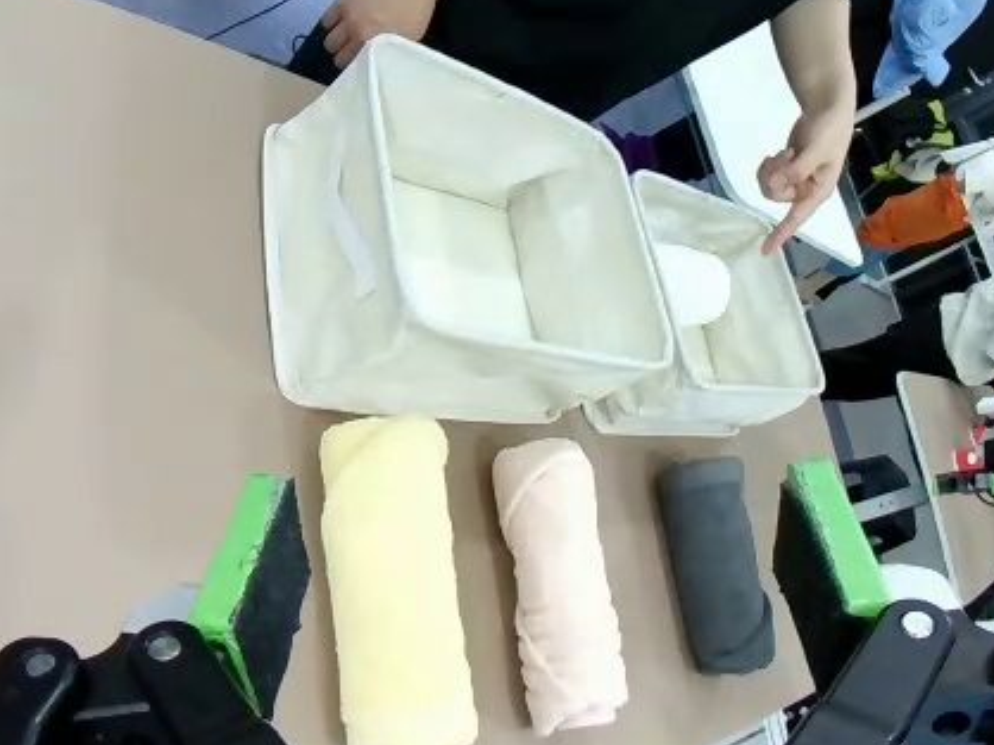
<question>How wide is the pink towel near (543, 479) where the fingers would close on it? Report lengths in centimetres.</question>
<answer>6.1</answer>
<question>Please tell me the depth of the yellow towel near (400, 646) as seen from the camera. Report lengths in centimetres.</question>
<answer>45.0</answer>
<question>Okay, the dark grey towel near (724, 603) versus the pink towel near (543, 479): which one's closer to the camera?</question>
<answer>pink towel</answer>
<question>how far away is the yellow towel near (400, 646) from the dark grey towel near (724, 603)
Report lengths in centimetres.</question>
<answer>36.8</answer>
